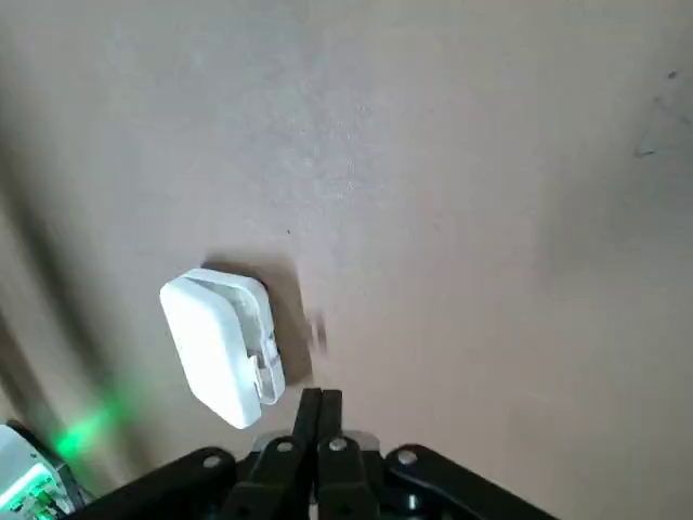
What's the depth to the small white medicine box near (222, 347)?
Approximately 27.3cm.
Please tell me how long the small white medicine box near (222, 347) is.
Best guess, 11.8cm.
